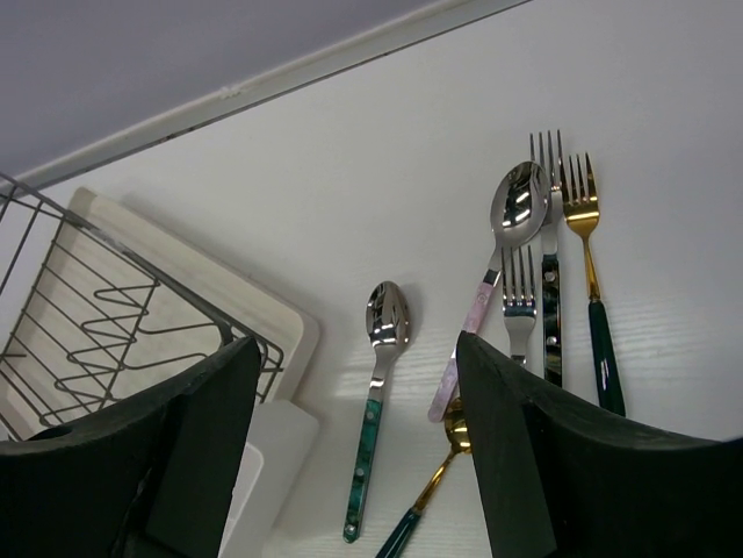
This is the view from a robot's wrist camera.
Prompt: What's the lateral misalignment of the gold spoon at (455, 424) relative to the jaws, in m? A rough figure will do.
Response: About 0.07m right.

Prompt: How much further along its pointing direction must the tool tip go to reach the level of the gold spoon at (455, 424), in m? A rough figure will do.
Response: 0.06m.

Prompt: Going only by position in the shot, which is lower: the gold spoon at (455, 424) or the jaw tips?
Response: In the shot, the gold spoon at (455, 424) appears lower than the jaw tips.

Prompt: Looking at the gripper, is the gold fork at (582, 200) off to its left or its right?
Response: It's right for the gold fork at (582, 200).

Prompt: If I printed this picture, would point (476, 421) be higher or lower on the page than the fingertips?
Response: Point (476, 421) is lower in the picture.

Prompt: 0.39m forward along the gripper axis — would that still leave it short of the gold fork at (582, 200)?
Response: no

